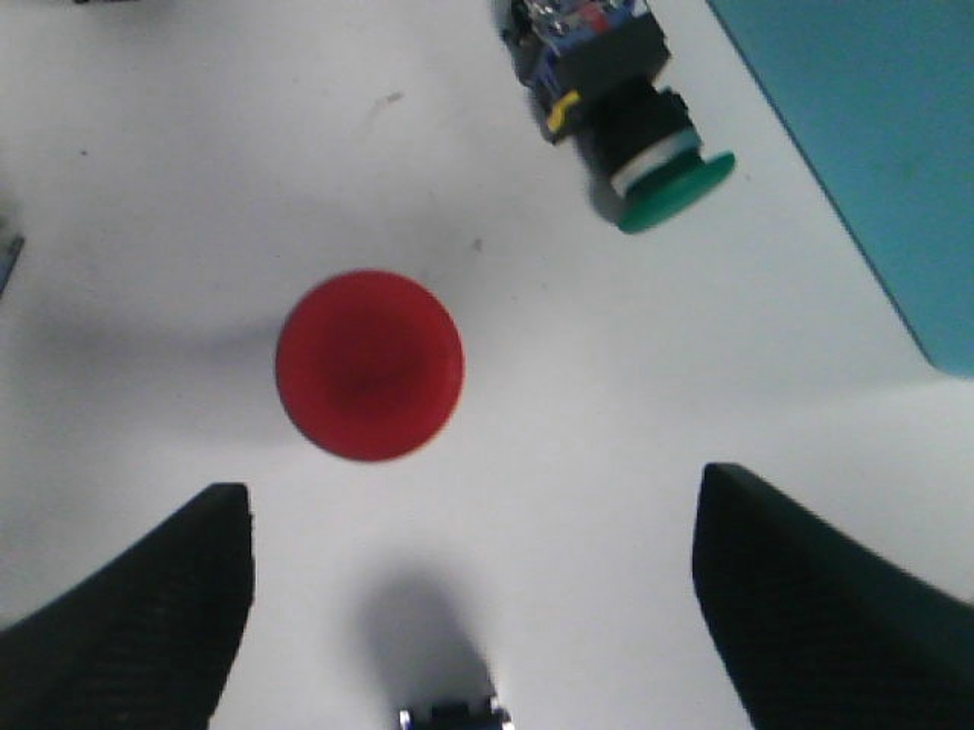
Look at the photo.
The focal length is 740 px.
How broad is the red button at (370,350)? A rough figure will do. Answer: 4cm
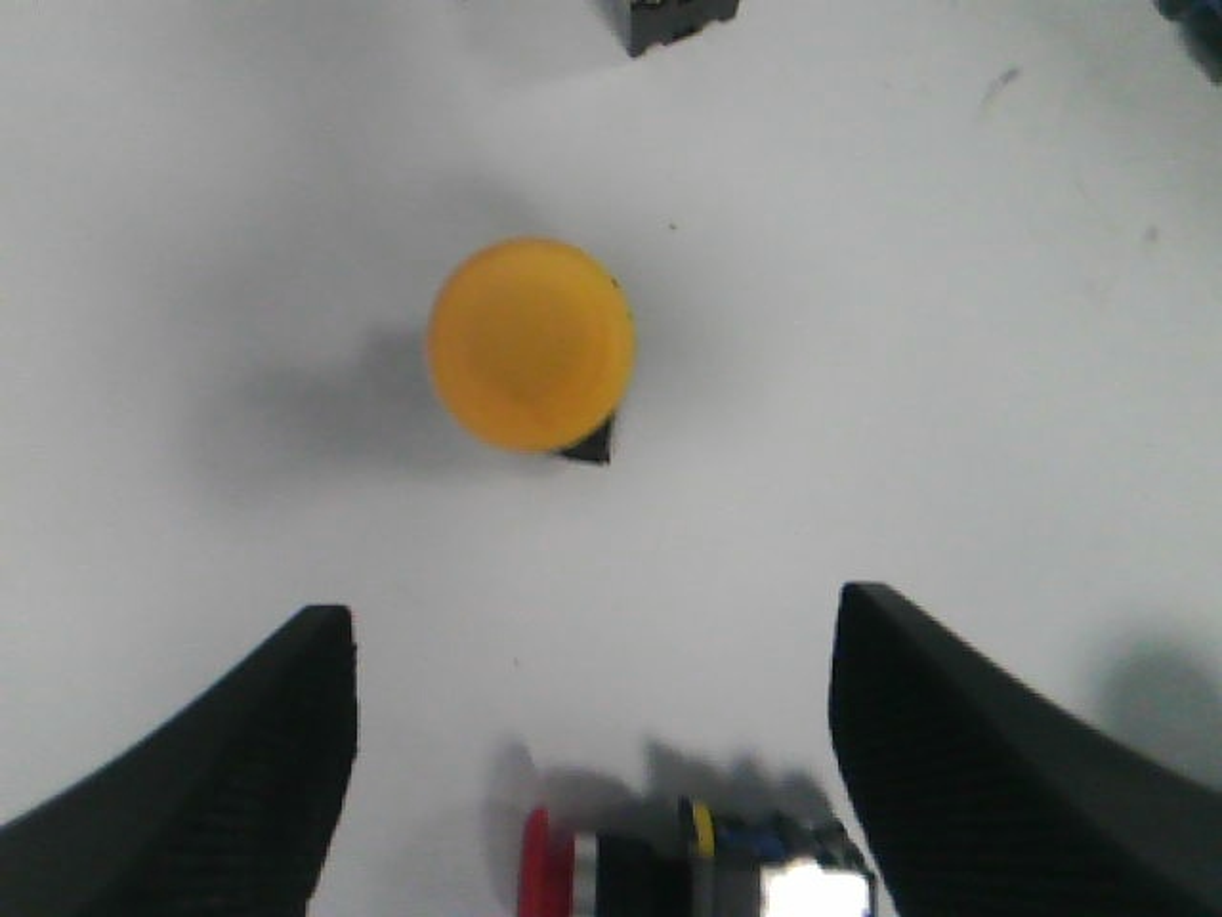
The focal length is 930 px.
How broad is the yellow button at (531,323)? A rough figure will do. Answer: 4cm
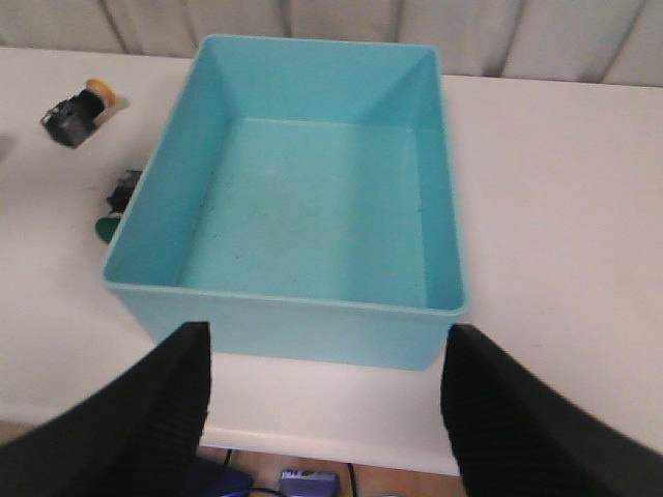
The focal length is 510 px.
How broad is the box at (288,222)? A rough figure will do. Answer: 24cm
